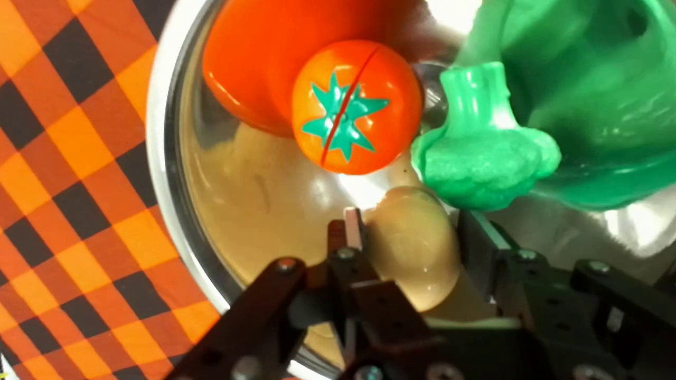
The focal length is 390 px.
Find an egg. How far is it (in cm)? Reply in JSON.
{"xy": [414, 248], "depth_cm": 14.4}
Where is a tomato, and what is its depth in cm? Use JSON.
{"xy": [357, 107], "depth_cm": 15.5}
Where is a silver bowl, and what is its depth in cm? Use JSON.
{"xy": [156, 121], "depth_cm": 14.6}
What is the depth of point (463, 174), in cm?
14.0
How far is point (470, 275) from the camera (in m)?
0.160
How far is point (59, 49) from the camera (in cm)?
24.4
